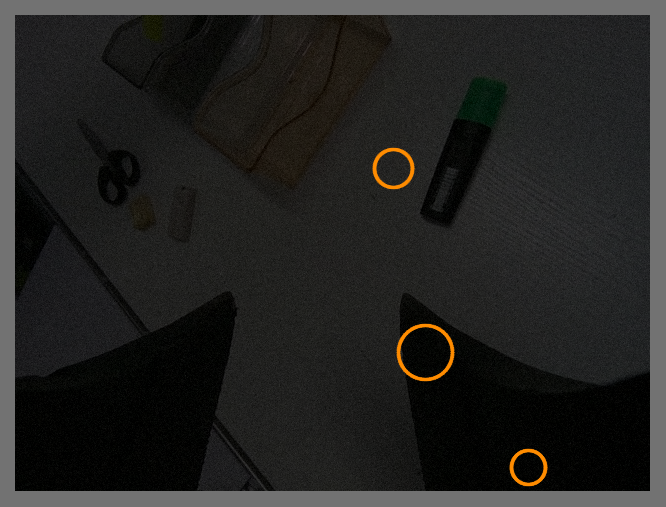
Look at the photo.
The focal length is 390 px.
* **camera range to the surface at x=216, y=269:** 37.7 centimeters
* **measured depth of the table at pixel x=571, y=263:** 24.9 centimeters
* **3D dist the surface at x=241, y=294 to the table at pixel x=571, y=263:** 26.5 centimeters
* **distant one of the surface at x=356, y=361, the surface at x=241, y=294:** The surface at x=241, y=294
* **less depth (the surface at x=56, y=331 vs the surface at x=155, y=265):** The surface at x=155, y=265
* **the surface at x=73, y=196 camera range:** 49.2 centimeters
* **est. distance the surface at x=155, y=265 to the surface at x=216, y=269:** 8.6 centimeters
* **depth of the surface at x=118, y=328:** 42.8 centimeters
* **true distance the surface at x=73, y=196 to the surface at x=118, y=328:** 19.4 centimeters
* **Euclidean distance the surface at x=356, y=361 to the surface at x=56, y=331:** 40.2 centimeters
